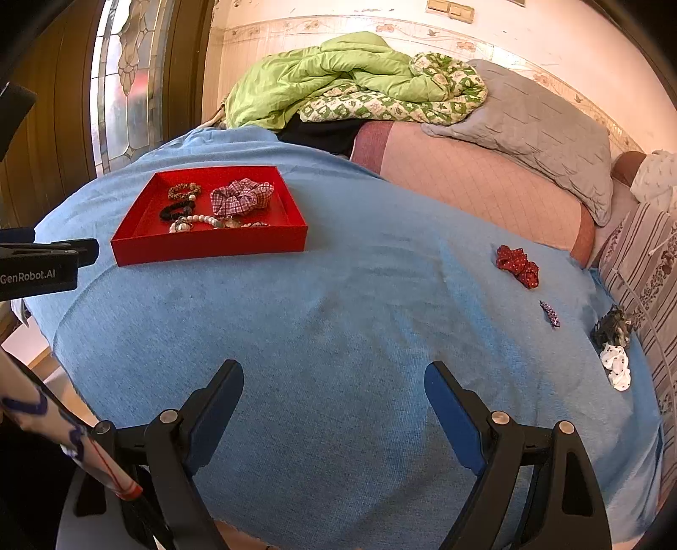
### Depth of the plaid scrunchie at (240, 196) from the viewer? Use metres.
About 0.340 m

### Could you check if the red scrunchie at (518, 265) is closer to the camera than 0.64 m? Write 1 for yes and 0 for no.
1

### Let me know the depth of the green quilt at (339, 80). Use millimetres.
About 620 mm

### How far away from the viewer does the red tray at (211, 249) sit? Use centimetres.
About 26.7 cm

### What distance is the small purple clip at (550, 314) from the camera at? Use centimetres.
About 30.0 cm

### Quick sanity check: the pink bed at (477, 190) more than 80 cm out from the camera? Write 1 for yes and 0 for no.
0

